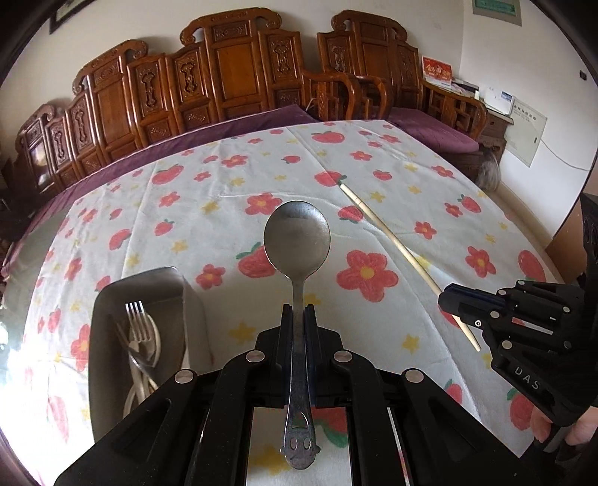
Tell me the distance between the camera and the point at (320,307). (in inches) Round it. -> 9
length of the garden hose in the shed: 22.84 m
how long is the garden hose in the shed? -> 22.84 m
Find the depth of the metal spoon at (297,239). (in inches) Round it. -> 6
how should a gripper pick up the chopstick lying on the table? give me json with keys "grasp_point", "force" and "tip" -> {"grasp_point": "near the middle of the stick", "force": "light but firm", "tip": "close the jaws across its thin width so it doesn't roll or twist"}
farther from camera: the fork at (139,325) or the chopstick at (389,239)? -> chopstick
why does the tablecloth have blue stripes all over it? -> it doesn't have blue stripes, it's printed with strawberries, flowers and little stars.
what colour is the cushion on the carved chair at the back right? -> it's purple.
